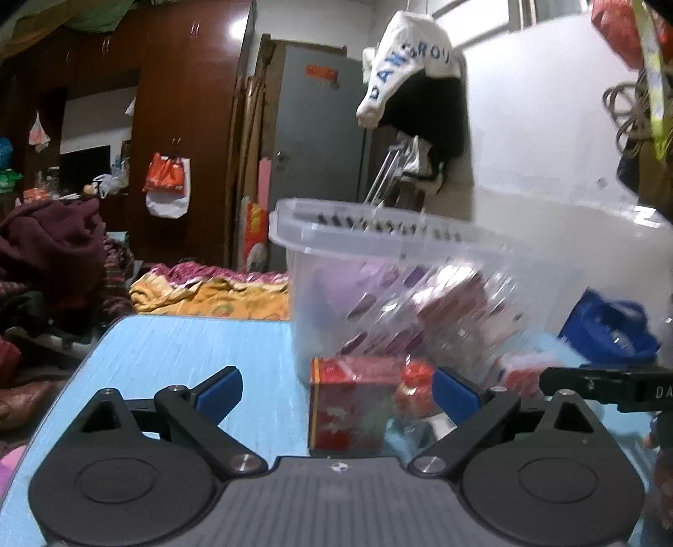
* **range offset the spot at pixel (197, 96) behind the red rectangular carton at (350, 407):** 1.55m
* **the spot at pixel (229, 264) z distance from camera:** 2.33m
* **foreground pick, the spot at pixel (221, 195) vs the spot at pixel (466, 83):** The spot at pixel (466, 83)
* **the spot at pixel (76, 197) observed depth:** 1.76m
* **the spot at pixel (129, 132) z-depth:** 2.02m
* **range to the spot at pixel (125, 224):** 1.94m
